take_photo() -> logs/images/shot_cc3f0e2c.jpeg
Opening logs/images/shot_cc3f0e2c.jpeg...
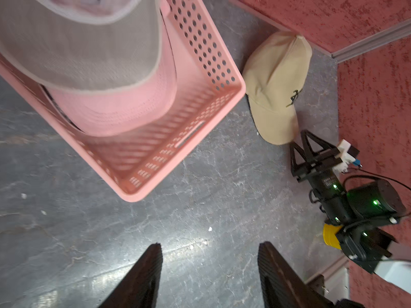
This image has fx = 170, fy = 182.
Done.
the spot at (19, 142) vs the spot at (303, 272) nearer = the spot at (19, 142)
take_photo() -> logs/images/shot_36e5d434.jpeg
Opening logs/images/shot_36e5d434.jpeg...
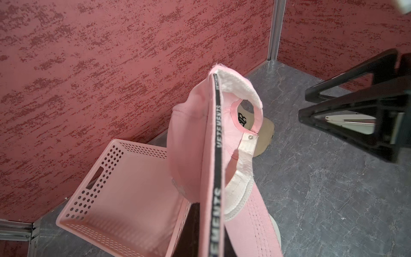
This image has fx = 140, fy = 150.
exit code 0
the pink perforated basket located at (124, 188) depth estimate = 47.7 cm
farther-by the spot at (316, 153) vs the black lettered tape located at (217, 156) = 34.8 cm
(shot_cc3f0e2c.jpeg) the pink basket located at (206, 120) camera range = 28.5 cm
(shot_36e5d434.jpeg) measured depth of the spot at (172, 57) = 47.2 cm
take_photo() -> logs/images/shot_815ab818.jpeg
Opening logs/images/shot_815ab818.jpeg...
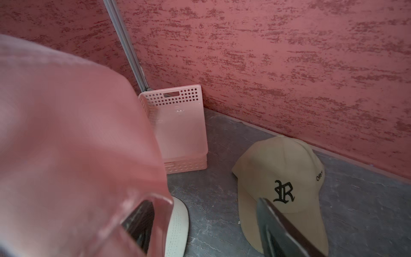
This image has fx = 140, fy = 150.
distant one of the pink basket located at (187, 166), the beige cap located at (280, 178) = the pink basket
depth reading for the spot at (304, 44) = 32.6 cm
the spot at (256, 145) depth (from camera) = 35.3 cm
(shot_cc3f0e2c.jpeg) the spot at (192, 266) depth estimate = 33.8 cm
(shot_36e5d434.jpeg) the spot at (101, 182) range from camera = 47.8 cm
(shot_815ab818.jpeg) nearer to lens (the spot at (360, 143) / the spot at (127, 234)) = the spot at (127, 234)
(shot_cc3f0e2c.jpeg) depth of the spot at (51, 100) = 19.2 cm
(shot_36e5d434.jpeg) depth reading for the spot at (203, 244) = 5.3 cm
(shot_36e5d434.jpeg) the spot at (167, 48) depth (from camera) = 44.7 cm
